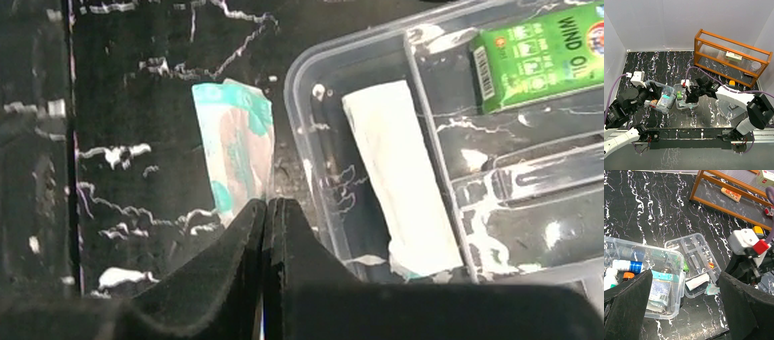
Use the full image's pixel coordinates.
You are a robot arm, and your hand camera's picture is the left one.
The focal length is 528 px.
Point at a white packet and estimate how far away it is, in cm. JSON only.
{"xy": [402, 177], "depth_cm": 23.3}
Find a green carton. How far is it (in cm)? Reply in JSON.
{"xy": [558, 49], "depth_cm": 21.0}
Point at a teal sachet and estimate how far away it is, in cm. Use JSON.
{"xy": [231, 144], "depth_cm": 14.7}
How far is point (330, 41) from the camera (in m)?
0.255
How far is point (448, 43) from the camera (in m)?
0.241
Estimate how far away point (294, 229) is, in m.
0.113
